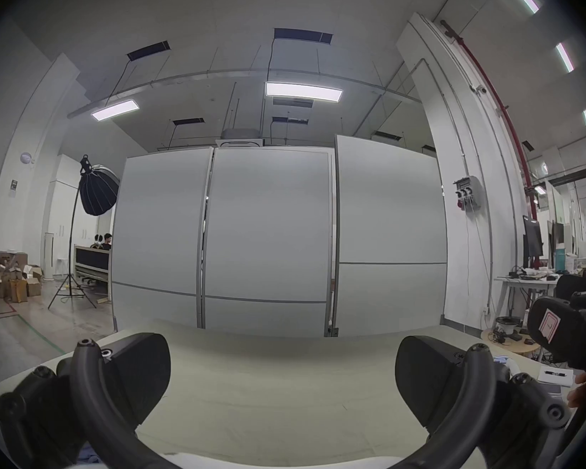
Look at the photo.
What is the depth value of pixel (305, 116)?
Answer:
That's 621 centimetres.
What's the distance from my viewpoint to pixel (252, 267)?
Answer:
Pixel (252, 267) sits about 147 centimetres away.
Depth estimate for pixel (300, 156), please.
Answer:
Depth: 160 centimetres.
